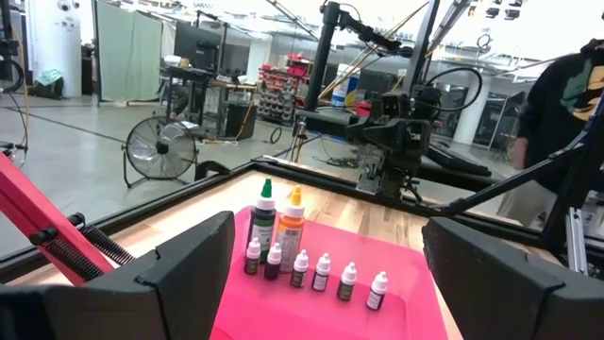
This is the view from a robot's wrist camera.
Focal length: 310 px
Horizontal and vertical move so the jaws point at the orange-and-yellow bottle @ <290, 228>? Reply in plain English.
Jog 3.1 cm left and 15.7 cm down.

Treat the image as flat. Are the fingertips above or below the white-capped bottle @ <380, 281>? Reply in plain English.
In the image, the fingertips are above the white-capped bottle @ <380, 281>.

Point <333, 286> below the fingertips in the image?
Yes.

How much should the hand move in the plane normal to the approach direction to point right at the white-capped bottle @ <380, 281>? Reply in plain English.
You'd move 9.0 cm right and 21.7 cm down.

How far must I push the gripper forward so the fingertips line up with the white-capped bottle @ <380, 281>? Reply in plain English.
That'd be 23.3 cm.

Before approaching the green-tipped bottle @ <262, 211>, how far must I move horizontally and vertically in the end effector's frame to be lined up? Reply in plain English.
Move 6.9 cm left and 13.7 cm down.

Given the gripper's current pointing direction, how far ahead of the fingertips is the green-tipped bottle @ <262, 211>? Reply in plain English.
28.1 cm ahead.

